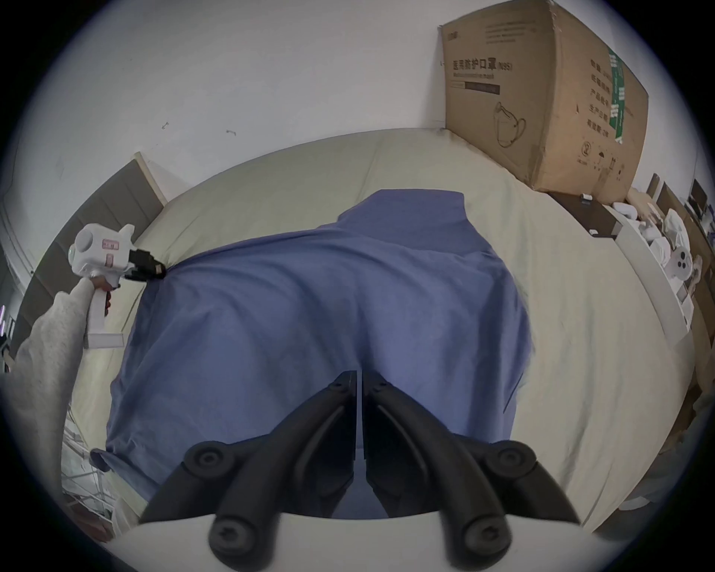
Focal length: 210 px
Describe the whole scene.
A blue piece of fabric is spread over a surface with a pale cover, against a light wall. A person in a light grey sleeve holds a white device at its left edge, and the camera's own black gripper jaws are at the bottom. A large cardboard box stands at the upper right, near a white container of assorted items.
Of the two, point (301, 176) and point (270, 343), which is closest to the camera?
Point (270, 343).
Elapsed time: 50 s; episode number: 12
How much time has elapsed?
50 s
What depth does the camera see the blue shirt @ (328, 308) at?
20.4 cm.
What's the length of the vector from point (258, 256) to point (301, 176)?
29.9 cm.
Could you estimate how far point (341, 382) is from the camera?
9.6 cm.
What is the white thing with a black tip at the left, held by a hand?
A hand-held gripper device
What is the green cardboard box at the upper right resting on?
The box is brown, and it rests on the pale-covered surface.
